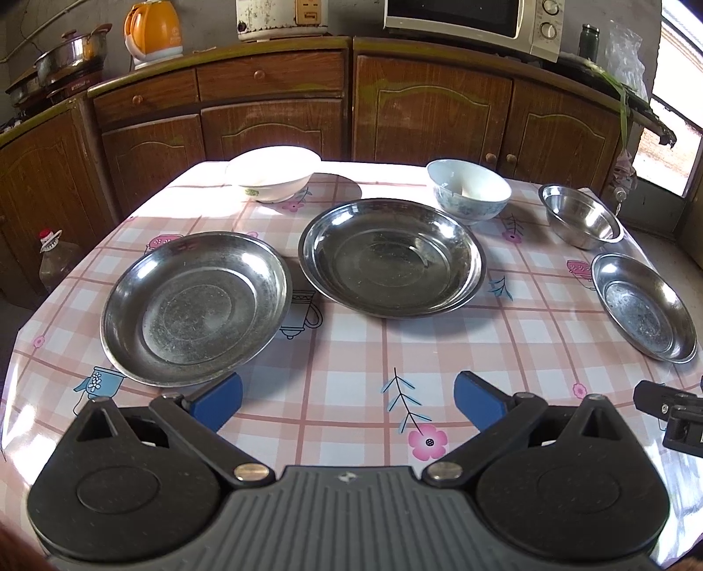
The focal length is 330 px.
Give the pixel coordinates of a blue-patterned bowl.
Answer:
(468, 188)

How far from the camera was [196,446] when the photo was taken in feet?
0.219

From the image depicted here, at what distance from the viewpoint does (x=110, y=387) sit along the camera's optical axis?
0.245 meters

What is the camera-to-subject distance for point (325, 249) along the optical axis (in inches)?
14.98

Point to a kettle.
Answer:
[151,29]

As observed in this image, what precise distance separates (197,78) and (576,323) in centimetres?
90.5

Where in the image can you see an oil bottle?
(52, 259)

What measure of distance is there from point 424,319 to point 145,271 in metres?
0.321

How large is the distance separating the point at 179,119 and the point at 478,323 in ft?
2.746

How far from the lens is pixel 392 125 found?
0.690 meters

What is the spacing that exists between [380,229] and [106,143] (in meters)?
0.906

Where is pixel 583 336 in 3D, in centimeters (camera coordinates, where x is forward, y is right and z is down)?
(30.7, 26.9, 4.2)

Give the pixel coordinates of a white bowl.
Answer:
[275, 177]

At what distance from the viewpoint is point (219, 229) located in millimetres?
423

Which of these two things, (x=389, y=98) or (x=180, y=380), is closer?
(x=180, y=380)

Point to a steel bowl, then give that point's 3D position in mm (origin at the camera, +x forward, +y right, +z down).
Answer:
(579,215), at (469, 414, -152)

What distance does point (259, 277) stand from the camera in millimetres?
355

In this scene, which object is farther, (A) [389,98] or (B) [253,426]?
(A) [389,98]

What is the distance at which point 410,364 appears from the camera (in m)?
0.287

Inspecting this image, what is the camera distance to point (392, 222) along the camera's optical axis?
1.380ft

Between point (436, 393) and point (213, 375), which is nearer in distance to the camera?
point (213, 375)

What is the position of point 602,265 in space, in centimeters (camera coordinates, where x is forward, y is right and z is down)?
(37.0, 36.6, -5.0)
